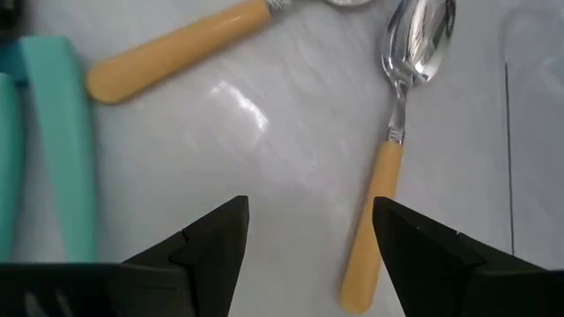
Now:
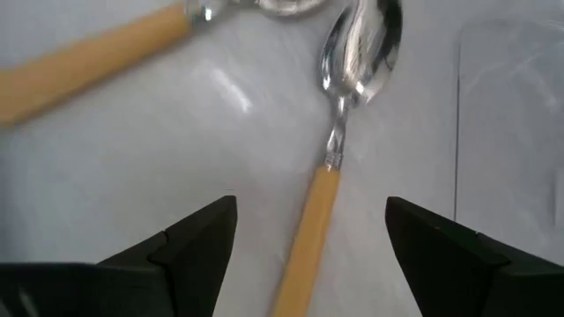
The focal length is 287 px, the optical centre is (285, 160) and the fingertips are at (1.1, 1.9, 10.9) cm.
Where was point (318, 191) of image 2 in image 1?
[383, 162]
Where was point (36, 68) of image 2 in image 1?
[138, 54]
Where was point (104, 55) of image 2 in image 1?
[196, 40]
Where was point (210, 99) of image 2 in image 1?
[283, 83]
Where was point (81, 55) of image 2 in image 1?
[177, 42]
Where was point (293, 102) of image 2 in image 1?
[356, 86]
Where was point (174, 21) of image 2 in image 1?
[255, 10]
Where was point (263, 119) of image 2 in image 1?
[330, 101]
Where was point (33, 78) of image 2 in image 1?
[135, 64]
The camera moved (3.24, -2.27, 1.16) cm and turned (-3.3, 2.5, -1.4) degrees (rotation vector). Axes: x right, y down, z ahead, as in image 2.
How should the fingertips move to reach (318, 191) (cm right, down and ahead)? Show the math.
In image 1: (383, 162)
Lens distortion: small
With the camera's turn undone = (383, 162) rotated by (3.3, -2.5, 1.4) degrees = (369, 148)
Parallax in x = 369 - 318 = 51 px
Pixels from centre = 369 - 285 = 84 px
Depth = (focal length * move right - pixels from centre * move ahead) / parallax = (287 * 3.24 - 84 * 1.16) / 51 = (929.88 - 97.44) / 51 = 832.44 / 51 = 16.3 cm
Right of the camera = (x - centre x) * depth / focal length = (318 - 285) * 16.3 / 287 = 1.9 cm
Down from the camera = (y - centre y) * depth / focal length = (191 - 160) * 16.3 / 287 = 1.8 cm
Offset = (right, down, depth) - fingertips = (1.9, 1.8, 16.3) - (1.1, 1.9, 10.9) = (0.8, -0.1, 5.4) cm
Between the fingers? no
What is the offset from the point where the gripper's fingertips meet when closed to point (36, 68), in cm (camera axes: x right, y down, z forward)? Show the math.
In image 1: (138, 54)
Lens distortion: small
With the camera's turn undone = (138, 54) rotated by (3.3, -2.5, 1.4) degrees = (121, 28)
Parallax in x = 121 - 36 = 85 px
Pixels from centre = 121 - 285 = -164 px
Depth = (focal length * move right - pixels from centre * move ahead) / parallax = (287 * 3.24 - (-164) * 1.16) / 85 = (929.88 - (-190.24)) / 85 = 1120.12 / 85 = 13.2 cm
Right of the camera ≈ -11.6 cm
Down from the camera ≈ -4.3 cm
Offset = (right, down, depth) - fingertips = (-11.6, -4.3, 13.2) - (1.1, 1.9, 10.9) = (-12.7, -6.2, 2.3) cm
Between the fingers? no
